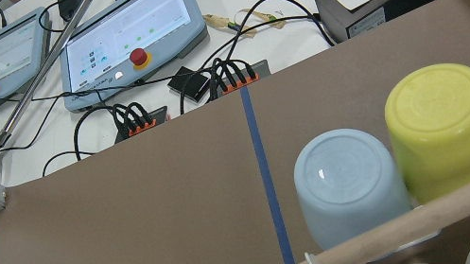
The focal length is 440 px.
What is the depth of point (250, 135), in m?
0.50
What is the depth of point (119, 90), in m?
0.77
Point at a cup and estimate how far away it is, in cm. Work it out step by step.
Location: (351, 190)
Opposite edges: (299, 203), (392, 160)
Span in pixels = √((392 - 299)² + (203 - 160)²) = 102 px
Real span ≈ 5.8 cm
Distance from the camera = focal length · real span / span in pixels = 440 · 5.8 / 102 = 25.0 cm
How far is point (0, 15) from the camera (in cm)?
116.0
